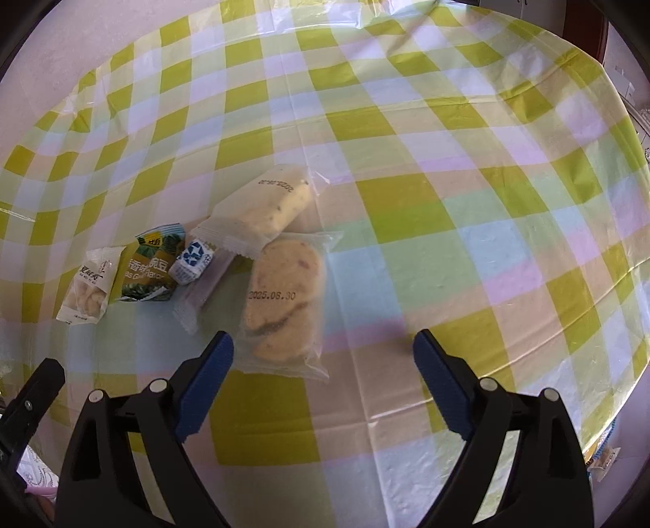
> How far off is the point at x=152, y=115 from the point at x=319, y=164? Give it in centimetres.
Looks like 29.5 centimetres.
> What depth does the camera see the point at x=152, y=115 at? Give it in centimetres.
It's roughly 25.3 centimetres from the lens.
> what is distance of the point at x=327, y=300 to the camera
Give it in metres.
Approximately 0.133 metres.
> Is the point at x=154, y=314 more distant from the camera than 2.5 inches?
Yes.
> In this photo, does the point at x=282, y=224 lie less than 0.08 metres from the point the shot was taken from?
No.
